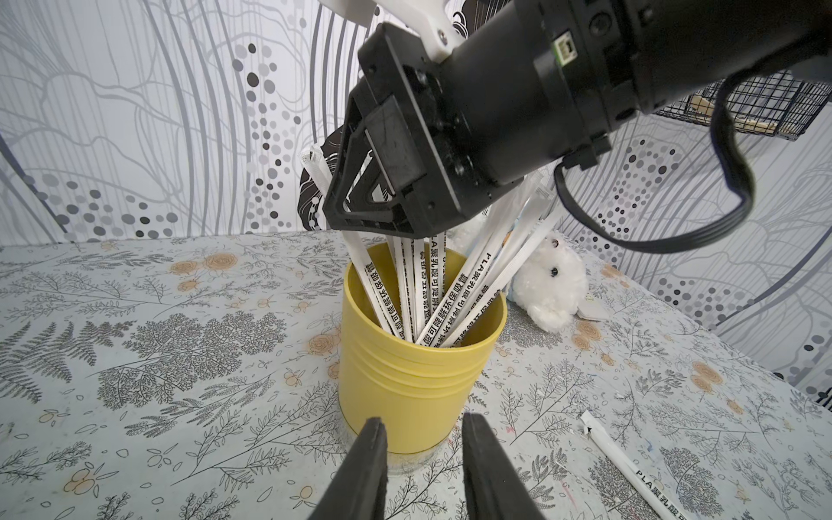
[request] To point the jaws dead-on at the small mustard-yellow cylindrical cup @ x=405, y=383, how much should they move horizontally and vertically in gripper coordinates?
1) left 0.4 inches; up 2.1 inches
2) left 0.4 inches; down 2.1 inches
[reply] 2) left 0.4 inches; down 2.1 inches
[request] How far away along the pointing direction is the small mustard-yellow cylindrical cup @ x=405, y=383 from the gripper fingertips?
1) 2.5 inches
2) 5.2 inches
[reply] 1) 2.5 inches
